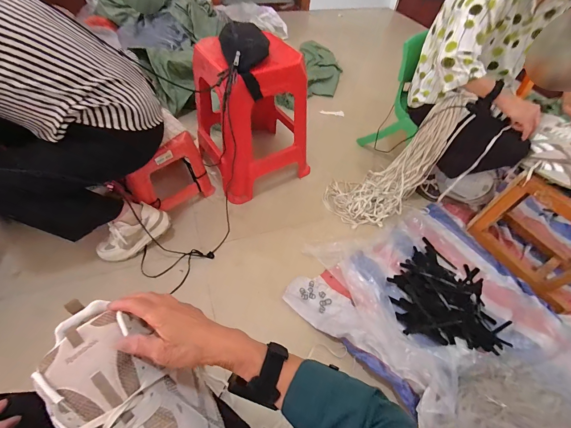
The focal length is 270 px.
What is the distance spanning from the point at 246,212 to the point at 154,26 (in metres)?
1.502

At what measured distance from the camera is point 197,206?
1096 mm

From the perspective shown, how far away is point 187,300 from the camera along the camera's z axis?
2.863 ft

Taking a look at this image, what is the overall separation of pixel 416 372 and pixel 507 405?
0.203m

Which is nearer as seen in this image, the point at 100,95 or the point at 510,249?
the point at 100,95

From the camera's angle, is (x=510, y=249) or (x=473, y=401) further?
(x=510, y=249)

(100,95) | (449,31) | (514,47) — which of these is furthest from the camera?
(514,47)

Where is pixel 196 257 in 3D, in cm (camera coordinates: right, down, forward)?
(-31.1, 15.4, 95.7)

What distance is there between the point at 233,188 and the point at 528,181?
0.995 m

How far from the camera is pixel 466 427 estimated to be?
63.9 centimetres

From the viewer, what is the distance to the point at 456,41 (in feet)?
2.481

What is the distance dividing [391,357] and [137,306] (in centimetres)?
67.8

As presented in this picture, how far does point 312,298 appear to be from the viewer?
0.897 metres

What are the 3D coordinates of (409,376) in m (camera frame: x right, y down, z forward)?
(0.332, 0.435, 0.728)

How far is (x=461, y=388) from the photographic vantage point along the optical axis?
27.85 inches

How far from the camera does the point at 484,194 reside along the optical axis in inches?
45.04

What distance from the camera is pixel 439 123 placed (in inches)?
38.53

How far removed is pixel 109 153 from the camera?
745mm

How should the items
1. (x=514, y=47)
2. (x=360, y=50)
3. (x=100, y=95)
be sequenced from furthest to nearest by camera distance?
(x=360, y=50)
(x=514, y=47)
(x=100, y=95)

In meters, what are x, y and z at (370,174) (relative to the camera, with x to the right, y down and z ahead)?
(0.397, -0.182, 1.268)

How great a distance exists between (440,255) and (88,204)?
120.5 centimetres

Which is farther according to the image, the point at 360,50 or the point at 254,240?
the point at 360,50

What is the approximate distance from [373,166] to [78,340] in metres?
1.272
